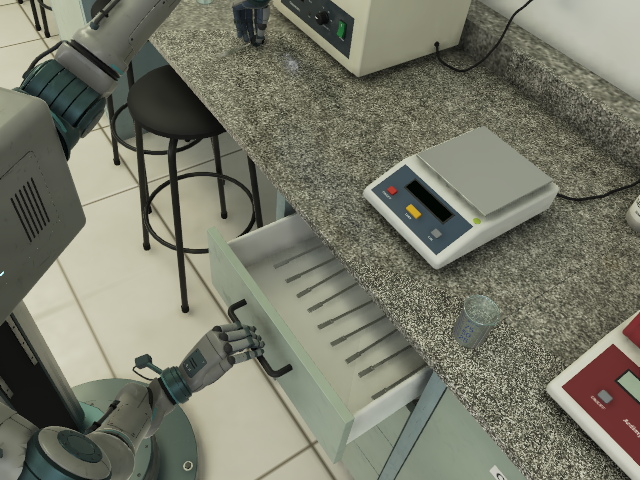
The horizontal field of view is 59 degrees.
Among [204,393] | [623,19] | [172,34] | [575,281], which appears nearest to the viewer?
[575,281]

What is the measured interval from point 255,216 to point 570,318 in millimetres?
1144

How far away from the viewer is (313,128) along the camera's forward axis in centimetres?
119.4

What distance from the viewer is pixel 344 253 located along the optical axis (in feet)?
3.202

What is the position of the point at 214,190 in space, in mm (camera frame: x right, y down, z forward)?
(-439, -206, 2337)

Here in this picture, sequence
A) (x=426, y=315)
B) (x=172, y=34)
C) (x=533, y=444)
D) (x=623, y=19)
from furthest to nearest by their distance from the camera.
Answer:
(x=172, y=34), (x=623, y=19), (x=426, y=315), (x=533, y=444)

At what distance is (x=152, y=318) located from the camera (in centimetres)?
191.4

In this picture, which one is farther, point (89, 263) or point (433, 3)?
point (89, 263)

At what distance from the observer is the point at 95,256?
2063mm

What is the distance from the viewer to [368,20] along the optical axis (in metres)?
1.205

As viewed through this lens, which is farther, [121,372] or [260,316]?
[121,372]

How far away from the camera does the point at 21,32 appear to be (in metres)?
2.975

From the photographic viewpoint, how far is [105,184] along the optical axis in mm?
2305

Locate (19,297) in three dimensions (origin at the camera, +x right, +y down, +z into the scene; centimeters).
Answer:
(-41.9, 8.0, 78.3)

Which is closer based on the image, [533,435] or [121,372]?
[533,435]

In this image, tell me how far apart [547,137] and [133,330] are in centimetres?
139.8

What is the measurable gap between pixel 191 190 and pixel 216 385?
34.93 inches

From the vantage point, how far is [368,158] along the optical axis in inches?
45.12

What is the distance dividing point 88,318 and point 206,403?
0.517 m

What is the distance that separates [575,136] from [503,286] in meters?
0.503

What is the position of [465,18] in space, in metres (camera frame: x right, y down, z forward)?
(0.361, -0.549, 1.392)

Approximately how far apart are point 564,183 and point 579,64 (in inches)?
13.76

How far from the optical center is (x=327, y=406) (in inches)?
35.42
